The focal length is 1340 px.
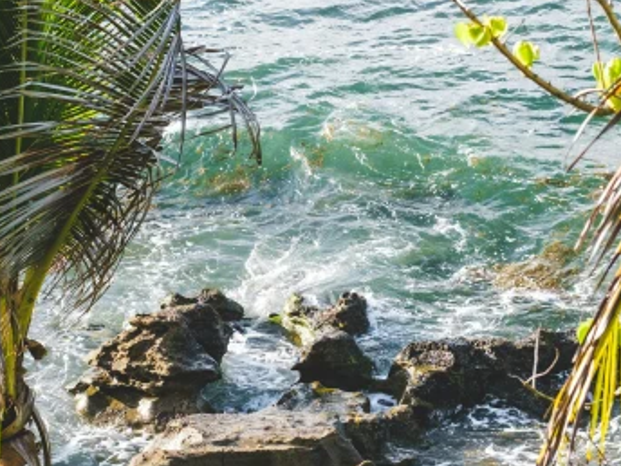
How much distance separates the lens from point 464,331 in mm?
11936

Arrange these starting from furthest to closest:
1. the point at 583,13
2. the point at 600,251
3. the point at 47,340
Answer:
the point at 583,13, the point at 47,340, the point at 600,251

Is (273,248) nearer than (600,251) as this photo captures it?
No

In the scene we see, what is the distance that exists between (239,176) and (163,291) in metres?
2.88

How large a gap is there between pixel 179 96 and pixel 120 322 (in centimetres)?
673

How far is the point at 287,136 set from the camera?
16.1 meters

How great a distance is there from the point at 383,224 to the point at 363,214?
0.36 m

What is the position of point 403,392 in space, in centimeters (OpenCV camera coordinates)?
(73, 126, 1054)

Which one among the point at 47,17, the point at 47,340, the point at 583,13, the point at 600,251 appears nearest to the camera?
the point at 600,251

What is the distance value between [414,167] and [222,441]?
728cm

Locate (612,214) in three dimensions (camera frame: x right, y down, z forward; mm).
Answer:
(491, -31, 2163)

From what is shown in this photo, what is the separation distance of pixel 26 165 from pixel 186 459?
271 centimetres

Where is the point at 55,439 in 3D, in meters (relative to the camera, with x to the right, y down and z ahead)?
(-2.05, 1.66, 10.71)

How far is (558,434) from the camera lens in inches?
92.1

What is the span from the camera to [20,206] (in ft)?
20.8

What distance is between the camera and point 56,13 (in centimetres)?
639

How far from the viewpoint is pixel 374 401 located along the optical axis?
35.3ft

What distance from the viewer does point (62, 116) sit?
22.5 feet

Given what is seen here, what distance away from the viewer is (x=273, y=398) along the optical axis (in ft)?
36.2

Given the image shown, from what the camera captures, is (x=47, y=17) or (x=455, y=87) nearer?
(x=47, y=17)

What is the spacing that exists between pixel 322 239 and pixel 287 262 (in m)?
0.61

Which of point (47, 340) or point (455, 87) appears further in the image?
point (455, 87)

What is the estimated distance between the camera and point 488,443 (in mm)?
10052
